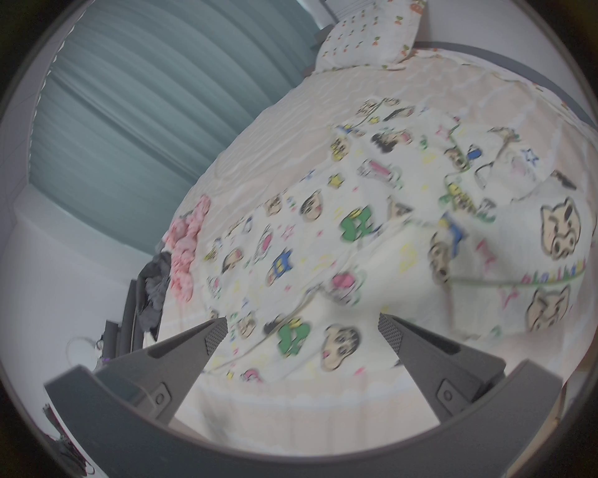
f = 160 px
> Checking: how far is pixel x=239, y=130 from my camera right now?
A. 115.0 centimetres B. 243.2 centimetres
A.
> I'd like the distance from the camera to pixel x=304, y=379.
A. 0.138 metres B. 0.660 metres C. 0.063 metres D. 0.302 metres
A.
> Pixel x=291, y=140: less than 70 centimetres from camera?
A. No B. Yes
B.
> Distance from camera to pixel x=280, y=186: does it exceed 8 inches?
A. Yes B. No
A.
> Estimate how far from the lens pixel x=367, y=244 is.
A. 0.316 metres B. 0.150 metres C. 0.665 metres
B.
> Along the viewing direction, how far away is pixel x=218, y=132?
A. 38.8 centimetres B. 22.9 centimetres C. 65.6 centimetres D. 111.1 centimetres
D.
